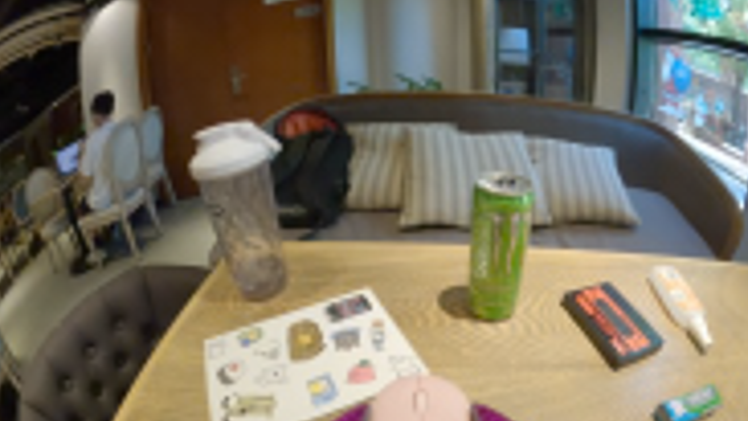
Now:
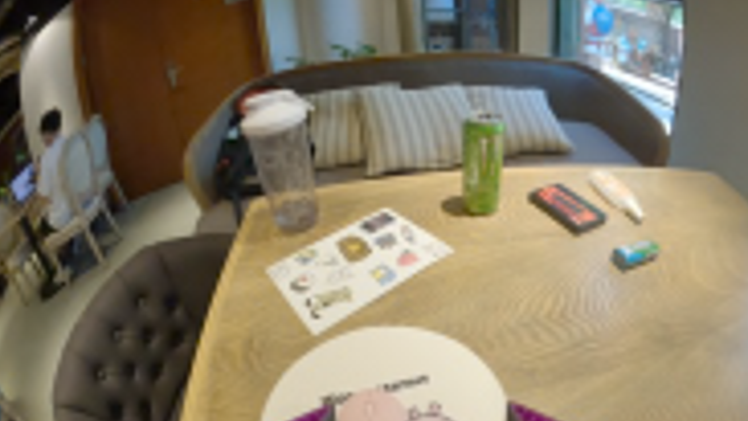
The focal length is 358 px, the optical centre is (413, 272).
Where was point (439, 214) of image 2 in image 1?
[432, 309]
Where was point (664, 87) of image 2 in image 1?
[736, 159]
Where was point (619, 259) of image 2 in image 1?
[663, 420]
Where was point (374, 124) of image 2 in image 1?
[417, 167]
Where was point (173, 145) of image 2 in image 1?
hidden
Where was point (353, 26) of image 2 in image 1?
[423, 57]
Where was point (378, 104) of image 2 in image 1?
[426, 145]
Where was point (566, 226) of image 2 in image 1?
[603, 354]
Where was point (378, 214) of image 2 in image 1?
[354, 296]
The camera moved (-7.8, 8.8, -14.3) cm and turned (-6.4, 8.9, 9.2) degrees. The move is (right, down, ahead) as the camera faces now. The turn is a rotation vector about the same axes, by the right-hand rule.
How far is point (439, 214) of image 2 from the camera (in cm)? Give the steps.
Same point in image 1: (432, 309)
Lens distortion: small
With the camera's turn undone = (432, 309) rotated by (6.4, -8.9, -9.2) degrees = (379, 270)
Parallax in x = 379 - 439 = -60 px
Pixels from centre = 379 - 413 = -34 px
Depth = (focal length * move right - pixels from centre * move ahead) / parallax = (358 * (-7.8) - (-34) * (-14.3)) / (-60) = (-2792.4 - 486.2) / (-60) = -3278.6 / (-60) = 54.6 cm
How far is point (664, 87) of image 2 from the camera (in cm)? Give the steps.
Same point in image 1: (736, 159)
Lens distortion: too large to triangulate
Depth by eye: about 127.8 cm
